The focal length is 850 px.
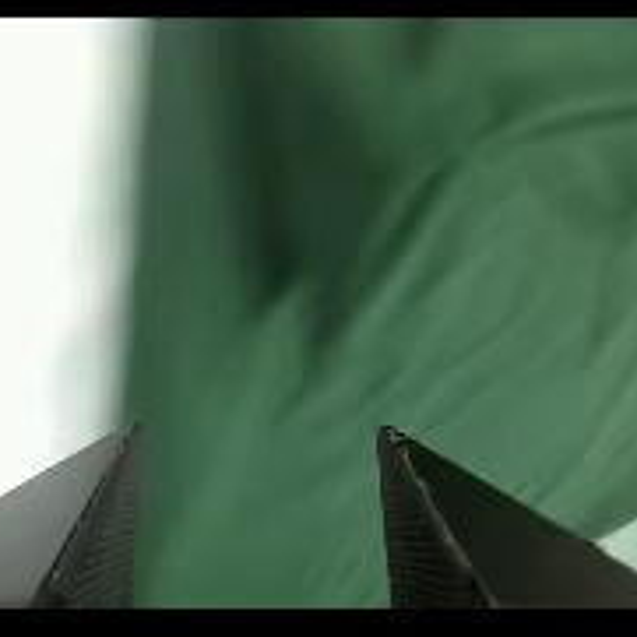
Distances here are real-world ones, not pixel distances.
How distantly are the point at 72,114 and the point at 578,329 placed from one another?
0.35 m

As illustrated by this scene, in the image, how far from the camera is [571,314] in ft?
1.66

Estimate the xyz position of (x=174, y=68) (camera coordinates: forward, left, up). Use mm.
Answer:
(286, 49, 85)

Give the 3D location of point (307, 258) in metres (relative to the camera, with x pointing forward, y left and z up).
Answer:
(0.354, 0.004, 0.025)

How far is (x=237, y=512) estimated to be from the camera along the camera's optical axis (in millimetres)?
382

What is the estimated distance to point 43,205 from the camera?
27.3 centimetres

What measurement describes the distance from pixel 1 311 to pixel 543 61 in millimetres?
276

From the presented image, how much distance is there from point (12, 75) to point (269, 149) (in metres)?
0.10

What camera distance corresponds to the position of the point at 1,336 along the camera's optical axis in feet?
0.91

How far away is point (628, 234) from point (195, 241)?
0.31 meters

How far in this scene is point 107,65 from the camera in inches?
10.65

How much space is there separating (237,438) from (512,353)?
186 millimetres

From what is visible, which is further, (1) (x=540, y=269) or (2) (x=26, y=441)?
(1) (x=540, y=269)

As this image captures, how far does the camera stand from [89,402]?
0.31 metres

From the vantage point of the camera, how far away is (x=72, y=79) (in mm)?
264

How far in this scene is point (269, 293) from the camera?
1.140 feet

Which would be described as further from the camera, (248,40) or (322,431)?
(322,431)

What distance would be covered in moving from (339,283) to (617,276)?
0.23 meters

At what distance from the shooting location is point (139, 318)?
0.31 m

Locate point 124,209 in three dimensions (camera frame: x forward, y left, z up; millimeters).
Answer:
(294, 68, 38)
